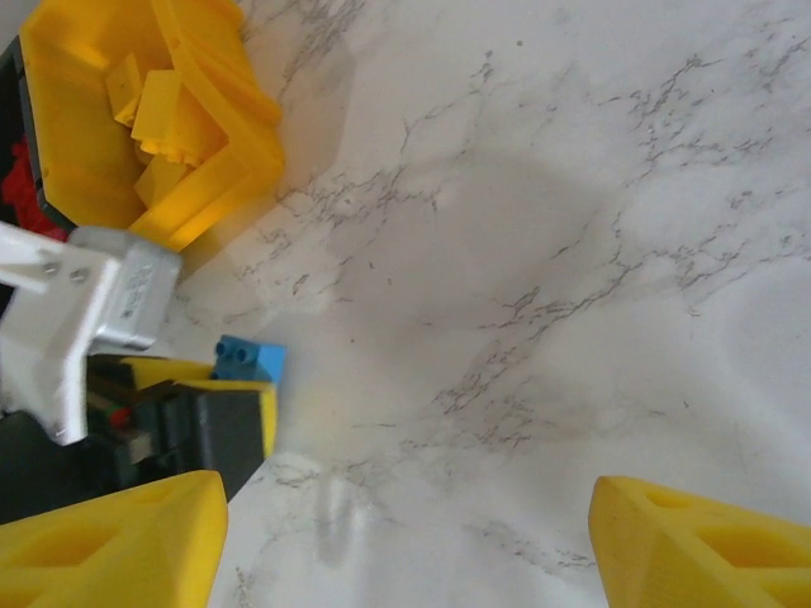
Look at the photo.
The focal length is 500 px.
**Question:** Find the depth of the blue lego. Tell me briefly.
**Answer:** It's 0.265 meters away.

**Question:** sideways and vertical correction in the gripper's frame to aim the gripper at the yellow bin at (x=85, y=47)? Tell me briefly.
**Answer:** Shift 0.224 meters to the left and 0.093 meters up.

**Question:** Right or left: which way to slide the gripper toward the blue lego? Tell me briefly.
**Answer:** It's left for the blue lego.

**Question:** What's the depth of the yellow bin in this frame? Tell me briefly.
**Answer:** I'd say 0.340 meters.

